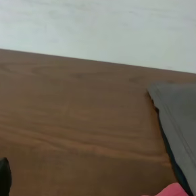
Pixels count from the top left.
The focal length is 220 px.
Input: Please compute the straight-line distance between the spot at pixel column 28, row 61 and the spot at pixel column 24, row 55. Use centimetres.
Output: 3.9 cm
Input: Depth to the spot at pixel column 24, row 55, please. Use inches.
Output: 24.1 in
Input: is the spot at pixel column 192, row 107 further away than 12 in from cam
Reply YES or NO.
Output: YES
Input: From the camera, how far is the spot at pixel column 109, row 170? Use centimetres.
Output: 30.2 cm
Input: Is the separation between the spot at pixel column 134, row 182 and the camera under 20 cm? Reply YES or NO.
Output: NO
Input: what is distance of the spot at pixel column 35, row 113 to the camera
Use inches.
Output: 15.8 in
